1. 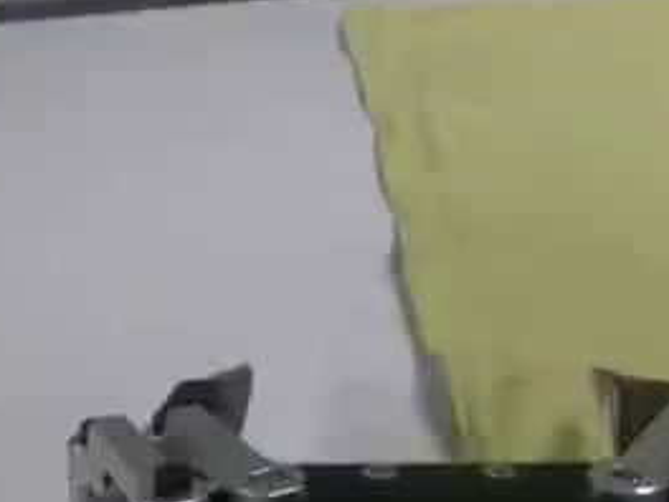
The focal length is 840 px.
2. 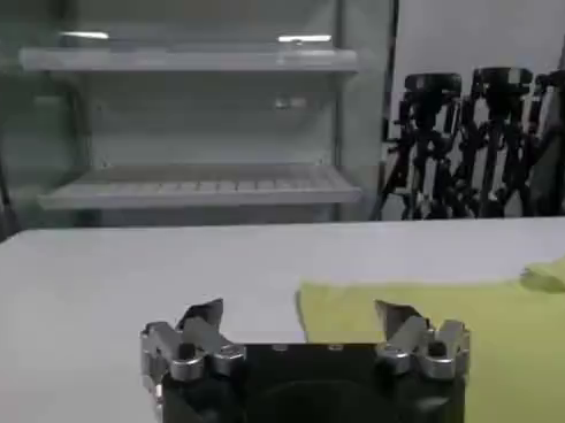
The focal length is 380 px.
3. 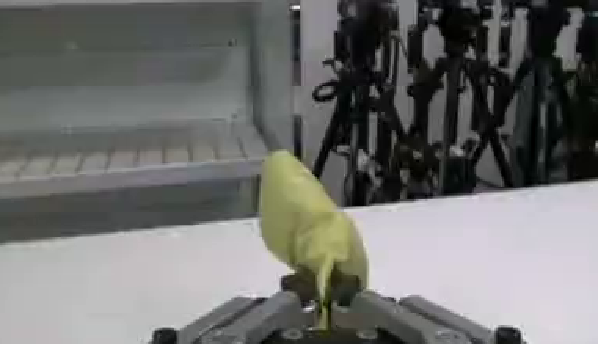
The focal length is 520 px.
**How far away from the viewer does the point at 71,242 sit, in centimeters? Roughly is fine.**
Around 60cm.

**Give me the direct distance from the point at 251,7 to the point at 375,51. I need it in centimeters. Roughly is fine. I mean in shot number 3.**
I get 37cm.

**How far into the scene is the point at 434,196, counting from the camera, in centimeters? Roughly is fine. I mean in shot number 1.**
It's roughly 36cm from the lens.

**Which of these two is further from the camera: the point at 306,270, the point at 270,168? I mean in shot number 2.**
That would be the point at 270,168.

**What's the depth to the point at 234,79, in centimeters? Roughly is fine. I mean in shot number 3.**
That's 141cm.

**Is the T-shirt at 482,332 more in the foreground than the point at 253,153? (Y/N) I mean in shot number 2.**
Y.

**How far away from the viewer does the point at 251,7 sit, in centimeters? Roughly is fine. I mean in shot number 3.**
Roughly 135cm from the viewpoint.

